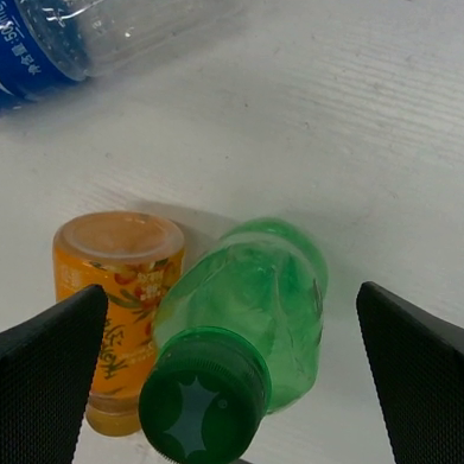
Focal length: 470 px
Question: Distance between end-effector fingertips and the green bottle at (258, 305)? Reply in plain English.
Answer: The gap from the gripper tips to the green bottle at (258, 305) is around 1.3 cm.

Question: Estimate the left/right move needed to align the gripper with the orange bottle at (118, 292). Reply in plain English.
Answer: The horizontal offset in the image from the tool tip to the orange bottle at (118, 292) is 5.1 cm left.

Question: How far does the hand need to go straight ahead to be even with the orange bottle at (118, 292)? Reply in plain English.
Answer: Moving straight along its axis, the tool tip reaches the level of the orange bottle at (118, 292) after 2.8 cm.

